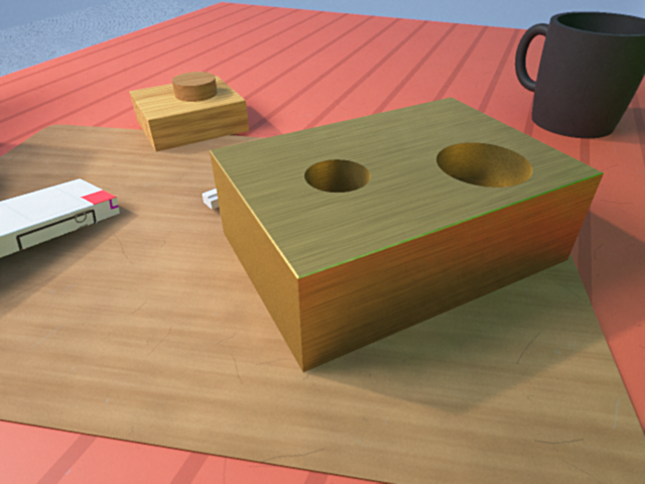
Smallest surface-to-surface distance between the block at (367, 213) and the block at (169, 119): 136 mm
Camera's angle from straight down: 52°
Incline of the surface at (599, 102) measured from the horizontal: 84°
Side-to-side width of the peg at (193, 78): 37 mm
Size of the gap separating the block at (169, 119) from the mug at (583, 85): 257 mm
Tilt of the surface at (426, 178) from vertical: 90°
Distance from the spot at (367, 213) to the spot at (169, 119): 237 mm
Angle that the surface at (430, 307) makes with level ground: 90°
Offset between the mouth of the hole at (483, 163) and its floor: 23 mm
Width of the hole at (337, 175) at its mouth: 34 mm
